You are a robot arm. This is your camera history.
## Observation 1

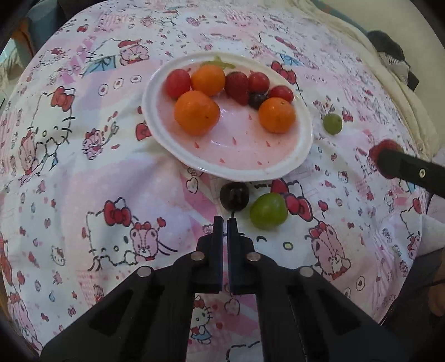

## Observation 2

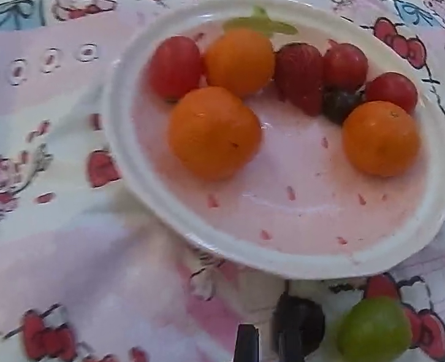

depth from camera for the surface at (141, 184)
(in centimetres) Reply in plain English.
Maybe 15.5 cm.

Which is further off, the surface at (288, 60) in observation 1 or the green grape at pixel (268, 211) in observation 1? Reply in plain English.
I'd go with the surface at (288, 60) in observation 1.

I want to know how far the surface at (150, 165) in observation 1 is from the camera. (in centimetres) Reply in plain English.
I'd estimate 13.6 cm.

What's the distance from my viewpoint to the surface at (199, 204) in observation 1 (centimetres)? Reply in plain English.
Maybe 14.2 cm.

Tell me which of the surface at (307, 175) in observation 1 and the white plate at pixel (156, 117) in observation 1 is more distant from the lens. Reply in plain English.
The farther one is the surface at (307, 175) in observation 1.

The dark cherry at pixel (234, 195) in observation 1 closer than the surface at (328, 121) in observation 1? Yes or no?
Yes.

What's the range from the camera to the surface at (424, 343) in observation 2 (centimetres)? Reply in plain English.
Its depth is about 15.0 cm.

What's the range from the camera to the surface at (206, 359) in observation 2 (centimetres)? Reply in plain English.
Roughly 13.9 cm.

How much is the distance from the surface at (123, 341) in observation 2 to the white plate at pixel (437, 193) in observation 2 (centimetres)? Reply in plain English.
About 17.2 cm apart.

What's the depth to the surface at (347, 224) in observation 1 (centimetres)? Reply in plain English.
About 15.0 cm.

